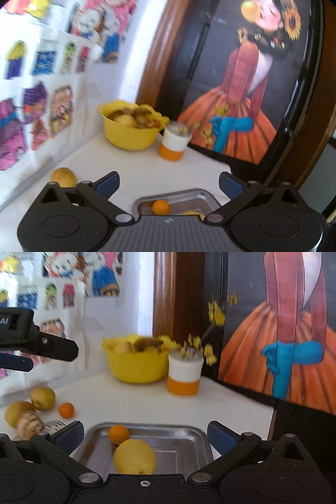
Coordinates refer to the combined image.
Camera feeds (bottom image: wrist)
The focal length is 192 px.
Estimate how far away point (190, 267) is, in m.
0.567
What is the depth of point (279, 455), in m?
0.060
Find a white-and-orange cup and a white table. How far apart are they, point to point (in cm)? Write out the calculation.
White-and-orange cup: pixel (184, 377), depth ≈ 42.8 cm
White table: pixel (133, 402), depth ≈ 43.0 cm
Difference across the image ≈ 12.9 cm
Depth difference = 43.0 - 42.8 = 0.2 cm
Straight-line distance = √(difference across the image² + depth difference²) = √(12.9² + 0.2²) = 12.9 cm
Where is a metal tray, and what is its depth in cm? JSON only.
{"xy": [184, 446], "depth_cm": 29.3}
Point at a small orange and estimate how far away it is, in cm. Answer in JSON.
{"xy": [118, 433], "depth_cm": 28.9}
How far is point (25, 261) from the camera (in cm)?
30.5
